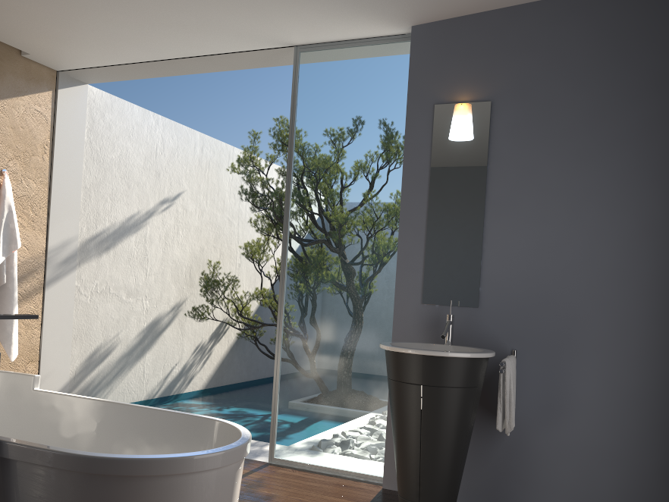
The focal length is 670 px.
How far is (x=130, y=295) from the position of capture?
6703 millimetres

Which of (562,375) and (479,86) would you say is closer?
(562,375)

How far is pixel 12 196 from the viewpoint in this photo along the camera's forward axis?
5299 millimetres

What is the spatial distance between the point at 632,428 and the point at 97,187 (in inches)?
193

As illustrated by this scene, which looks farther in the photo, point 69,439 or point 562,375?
point 562,375

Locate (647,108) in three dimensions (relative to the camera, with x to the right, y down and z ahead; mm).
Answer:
(1753, -793, 3868)

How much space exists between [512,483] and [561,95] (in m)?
2.32

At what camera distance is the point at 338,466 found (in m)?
4.52

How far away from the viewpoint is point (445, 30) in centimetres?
437

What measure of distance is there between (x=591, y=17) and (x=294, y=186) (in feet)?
7.03

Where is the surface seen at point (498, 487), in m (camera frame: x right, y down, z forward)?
(0.99, 1.43, 3.99)

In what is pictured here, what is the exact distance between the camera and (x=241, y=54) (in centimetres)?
514

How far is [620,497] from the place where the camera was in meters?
3.73

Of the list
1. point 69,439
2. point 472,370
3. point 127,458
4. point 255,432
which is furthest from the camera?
point 255,432

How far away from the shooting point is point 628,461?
3.73 m

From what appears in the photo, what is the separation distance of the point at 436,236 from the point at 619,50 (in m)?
1.47

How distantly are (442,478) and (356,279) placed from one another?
1.51 meters

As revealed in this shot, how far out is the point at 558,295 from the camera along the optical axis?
13.0 ft

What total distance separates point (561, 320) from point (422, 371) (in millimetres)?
977

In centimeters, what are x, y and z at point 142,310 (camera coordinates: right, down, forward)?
(-199, 62, 688)

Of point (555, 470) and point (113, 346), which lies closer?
point (555, 470)

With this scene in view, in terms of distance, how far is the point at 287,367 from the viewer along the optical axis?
15.5 ft

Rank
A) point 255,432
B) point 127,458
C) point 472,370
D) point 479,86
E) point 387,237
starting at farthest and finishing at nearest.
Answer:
point 255,432 → point 387,237 → point 479,86 → point 472,370 → point 127,458
